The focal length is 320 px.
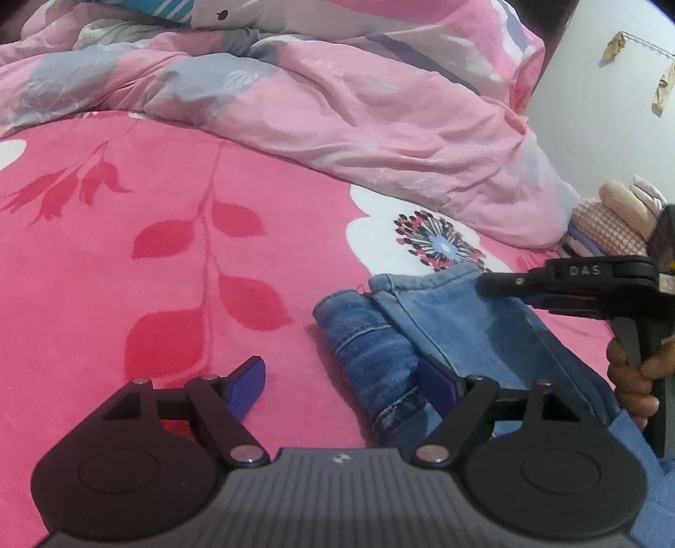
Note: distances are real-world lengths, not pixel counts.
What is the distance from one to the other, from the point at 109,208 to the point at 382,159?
30.3 cm

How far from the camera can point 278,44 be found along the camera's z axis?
0.37 meters

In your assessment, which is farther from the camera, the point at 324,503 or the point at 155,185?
the point at 155,185

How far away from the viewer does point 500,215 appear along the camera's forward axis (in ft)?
1.43

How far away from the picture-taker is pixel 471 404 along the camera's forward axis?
79 mm

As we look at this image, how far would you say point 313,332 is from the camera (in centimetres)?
19.5

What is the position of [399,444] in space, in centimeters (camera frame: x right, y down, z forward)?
(2.7, 7.0, 12.9)

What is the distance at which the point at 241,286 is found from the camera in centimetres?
19.9

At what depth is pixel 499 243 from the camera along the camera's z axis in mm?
432

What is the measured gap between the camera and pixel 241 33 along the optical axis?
36.5cm

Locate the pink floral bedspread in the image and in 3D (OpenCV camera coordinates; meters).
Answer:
(127,253), at (-0.144, -0.024, 0.178)

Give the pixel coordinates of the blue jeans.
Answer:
(460,333)

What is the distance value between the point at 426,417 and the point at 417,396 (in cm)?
1.1

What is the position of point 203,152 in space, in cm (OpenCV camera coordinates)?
(-15.1, -15.1, 30.3)

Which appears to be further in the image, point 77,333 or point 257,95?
point 257,95

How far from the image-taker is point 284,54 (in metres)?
0.37

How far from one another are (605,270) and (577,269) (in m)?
0.02

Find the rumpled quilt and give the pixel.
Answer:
(338,97)

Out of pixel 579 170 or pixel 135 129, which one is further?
pixel 579 170

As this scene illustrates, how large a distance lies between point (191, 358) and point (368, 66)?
0.46m
